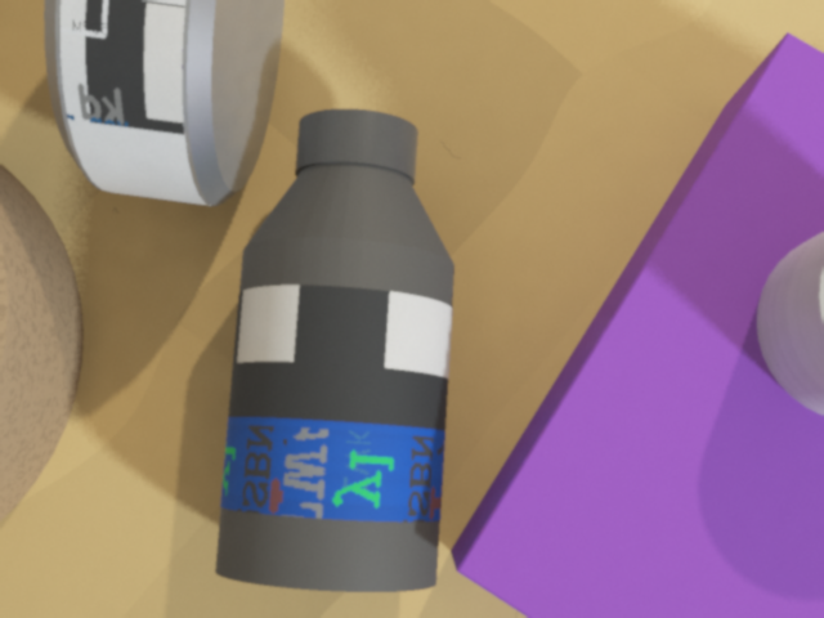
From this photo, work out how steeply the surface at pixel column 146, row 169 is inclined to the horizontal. 70 degrees.
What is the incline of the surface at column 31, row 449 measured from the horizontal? 88 degrees.
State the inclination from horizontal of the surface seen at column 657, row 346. 0 degrees.
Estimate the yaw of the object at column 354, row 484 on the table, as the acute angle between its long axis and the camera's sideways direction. 86 degrees.
